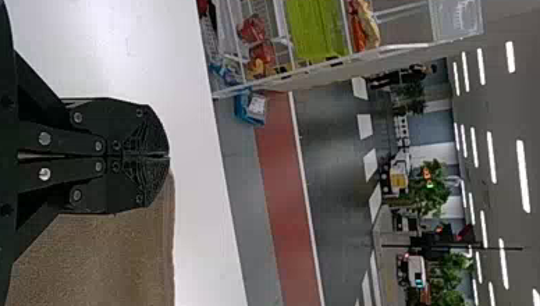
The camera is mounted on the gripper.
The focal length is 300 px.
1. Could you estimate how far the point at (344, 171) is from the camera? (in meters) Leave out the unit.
4.919
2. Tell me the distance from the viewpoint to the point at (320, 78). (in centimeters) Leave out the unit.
257.3
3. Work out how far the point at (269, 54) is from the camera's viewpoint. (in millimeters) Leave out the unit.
1624
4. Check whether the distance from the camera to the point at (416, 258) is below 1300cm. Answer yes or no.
Yes
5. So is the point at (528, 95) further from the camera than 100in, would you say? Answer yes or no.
Yes
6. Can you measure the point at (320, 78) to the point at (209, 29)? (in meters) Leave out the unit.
1.133
